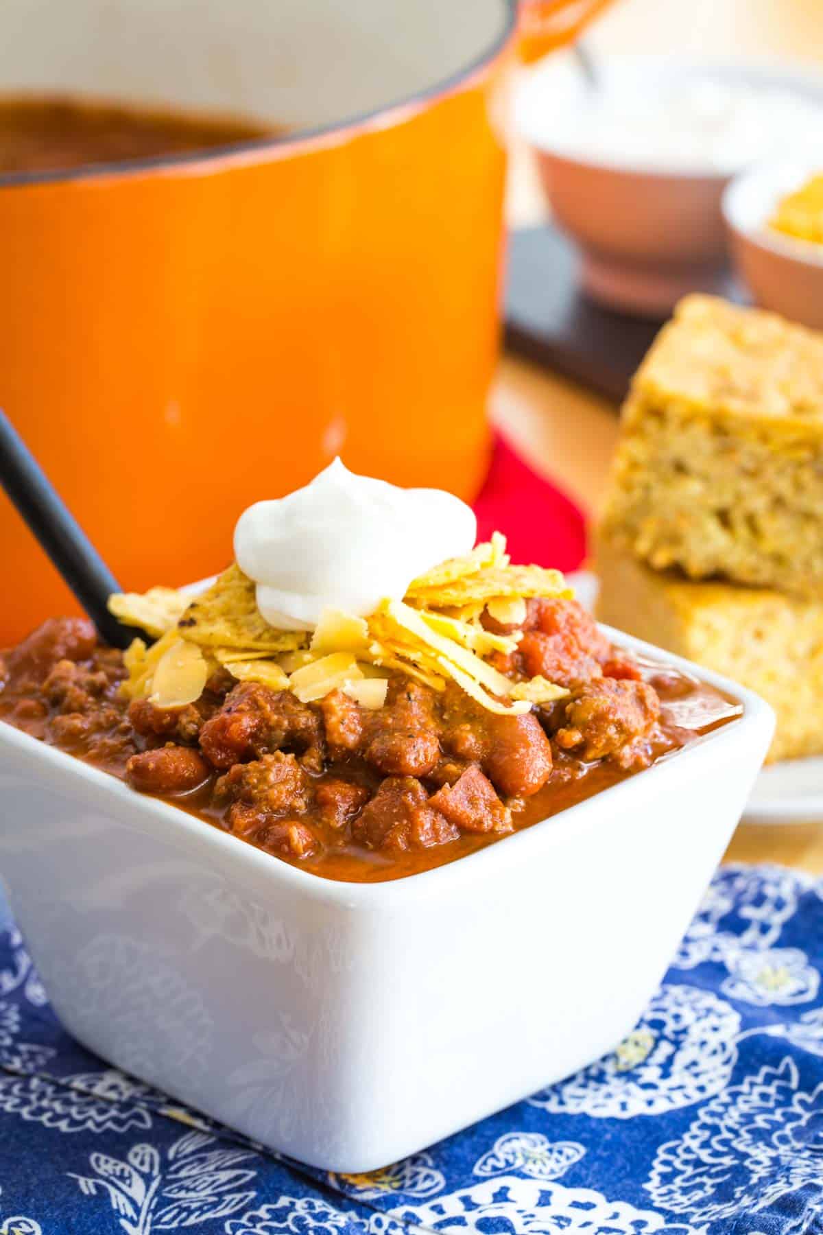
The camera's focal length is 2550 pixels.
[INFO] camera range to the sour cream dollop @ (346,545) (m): 0.42
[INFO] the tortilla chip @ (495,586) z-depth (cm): 43
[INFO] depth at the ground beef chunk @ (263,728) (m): 0.41
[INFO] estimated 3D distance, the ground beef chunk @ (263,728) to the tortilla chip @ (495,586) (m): 0.05
